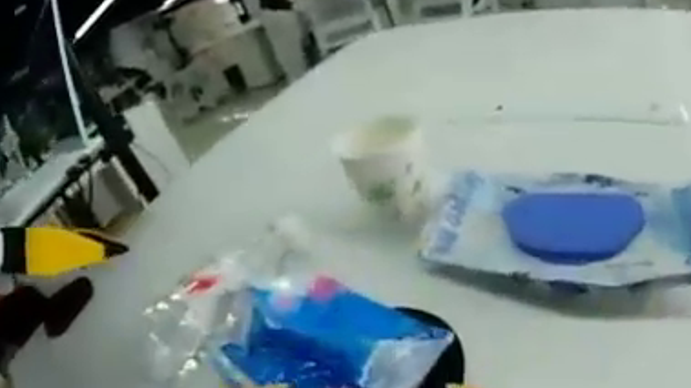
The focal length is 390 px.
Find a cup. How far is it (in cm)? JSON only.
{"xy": [381, 153], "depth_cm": 27.7}
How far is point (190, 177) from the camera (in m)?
0.61
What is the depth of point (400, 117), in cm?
31.1
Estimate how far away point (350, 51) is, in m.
0.93
